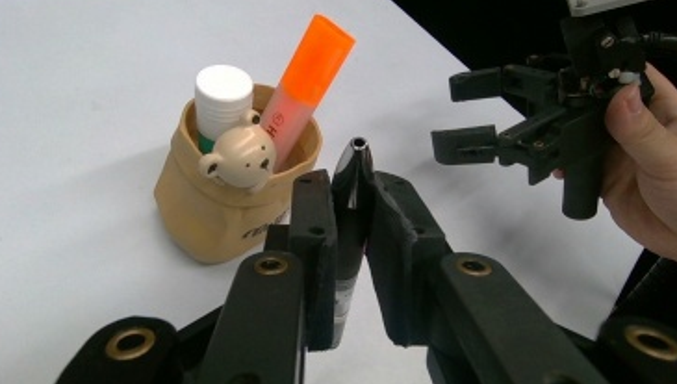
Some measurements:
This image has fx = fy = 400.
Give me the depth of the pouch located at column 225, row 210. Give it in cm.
Roughly 19.8 cm from the viewpoint.
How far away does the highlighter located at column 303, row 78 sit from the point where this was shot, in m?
That's 0.209 m.
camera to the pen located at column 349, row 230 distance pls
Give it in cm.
It's roughly 11.6 cm from the lens.
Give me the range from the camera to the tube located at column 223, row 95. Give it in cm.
It's about 17.2 cm away.
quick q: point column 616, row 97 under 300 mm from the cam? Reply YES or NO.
YES.
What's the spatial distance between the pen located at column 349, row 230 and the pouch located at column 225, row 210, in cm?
Looks like 10.1 cm.
